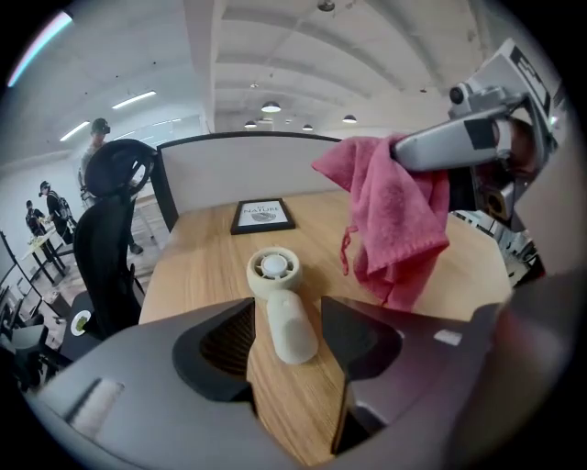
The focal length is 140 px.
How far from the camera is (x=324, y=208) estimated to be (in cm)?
45.8

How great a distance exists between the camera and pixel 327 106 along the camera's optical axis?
16.318 feet

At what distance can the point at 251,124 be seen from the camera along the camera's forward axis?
5.198 metres

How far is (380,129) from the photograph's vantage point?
4.346 m

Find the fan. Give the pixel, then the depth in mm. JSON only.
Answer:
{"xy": [278, 297], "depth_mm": 145}

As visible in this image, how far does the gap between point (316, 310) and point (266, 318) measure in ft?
0.213

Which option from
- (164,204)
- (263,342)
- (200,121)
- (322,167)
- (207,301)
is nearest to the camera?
(322,167)

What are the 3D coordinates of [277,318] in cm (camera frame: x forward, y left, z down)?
(12.7, 1.2, 8.9)

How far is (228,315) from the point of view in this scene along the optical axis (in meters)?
0.061

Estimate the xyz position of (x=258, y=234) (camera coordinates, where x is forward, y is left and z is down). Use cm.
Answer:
(31.2, 7.2, 0.5)

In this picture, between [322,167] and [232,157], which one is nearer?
[322,167]

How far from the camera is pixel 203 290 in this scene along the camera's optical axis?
17.9cm

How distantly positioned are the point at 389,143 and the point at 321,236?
0.251 meters

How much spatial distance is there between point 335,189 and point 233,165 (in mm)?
504

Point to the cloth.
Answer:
(396,220)

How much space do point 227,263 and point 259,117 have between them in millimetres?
7363

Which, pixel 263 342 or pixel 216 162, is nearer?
pixel 263 342

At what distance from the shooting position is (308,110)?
549.6cm

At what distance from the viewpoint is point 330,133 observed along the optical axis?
5912 millimetres
